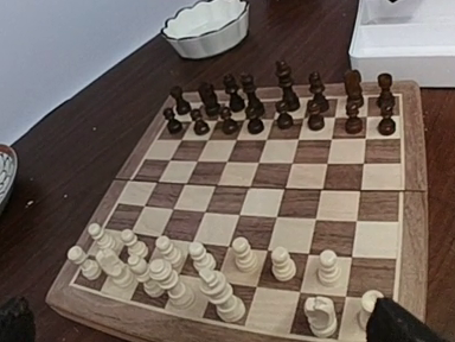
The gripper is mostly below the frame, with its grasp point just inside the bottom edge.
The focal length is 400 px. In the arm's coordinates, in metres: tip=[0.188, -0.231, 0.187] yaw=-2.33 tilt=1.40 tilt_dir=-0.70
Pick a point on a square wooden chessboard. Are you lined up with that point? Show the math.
Square wooden chessboard: pixel (299, 189)
Where the gripper would land if it went straight down: below the image
Error right in the image ≈ 0.034 m
Error up in the image ≈ 0.176 m
Image right, in the arm's axes = (cos(yaw), sin(yaw)) = (cos(-2.33), sin(-2.33)) = (-0.688, -0.725)
Image up, in the arm's axes = (-sin(yaw), cos(yaw)) = (0.725, -0.688)
Move = error right · image right + error up · image up = 0.034 · (-0.688, -0.725) + 0.176 · (0.725, -0.688) = (0.104, -0.146) m
Goal = tip + move = (0.188, -0.231) + (0.104, -0.146) = (0.292, -0.377) m
Length of the move = √(0.104² + (-0.146)²) = 0.179 m
Lined up (within 0.02 m)? 0.179 ≥ 0.02, so no
